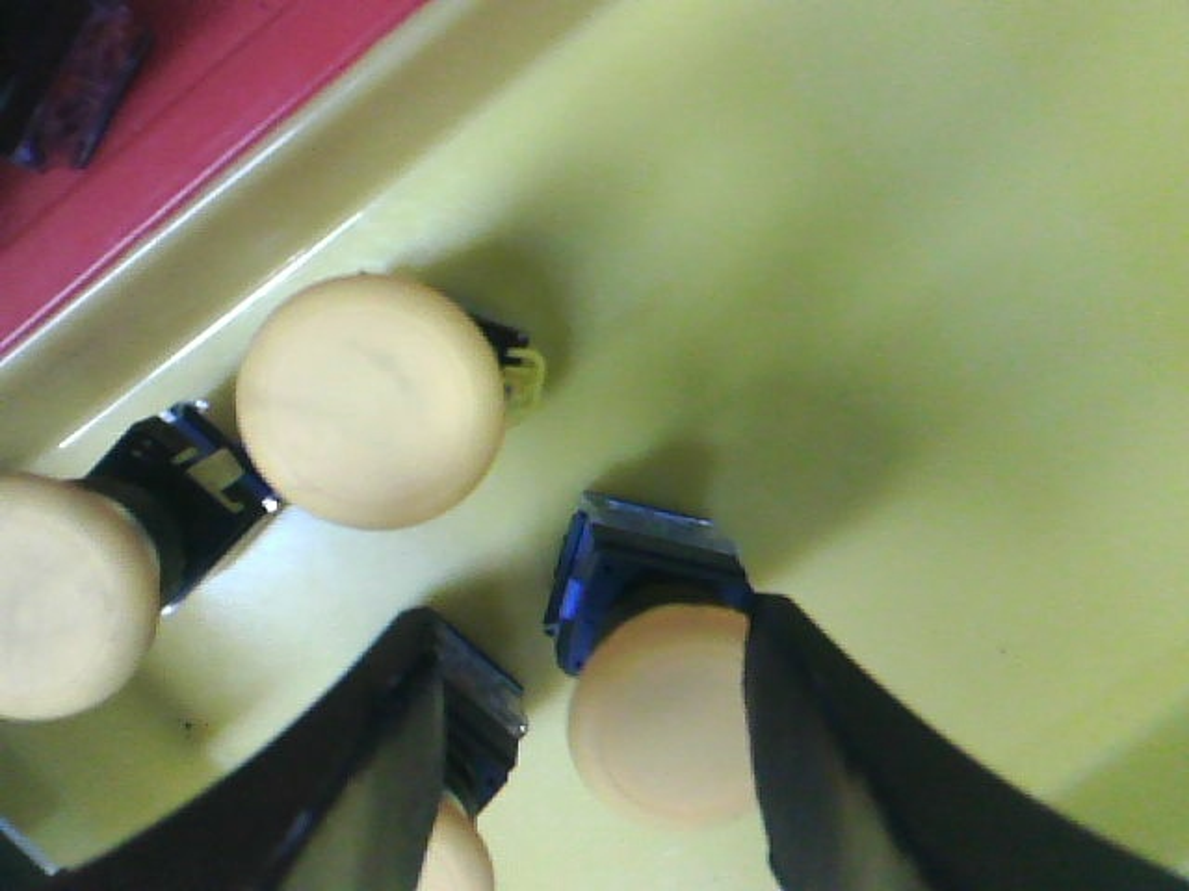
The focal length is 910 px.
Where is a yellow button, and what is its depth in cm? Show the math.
Location: (368, 390)
Edge pixels: (236, 401), (502, 401)
Size in the image = 502 - 236 = 266 px
Physical size ≈ 3.9 cm
Depth = focal length × physical size / size in the image = 910 × 3.9 / 266 = 13.3 cm
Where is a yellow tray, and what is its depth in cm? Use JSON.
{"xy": [840, 264], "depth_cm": 20.5}
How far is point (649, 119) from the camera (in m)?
0.20
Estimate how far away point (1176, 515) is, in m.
0.22
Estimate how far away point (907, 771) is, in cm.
7.5
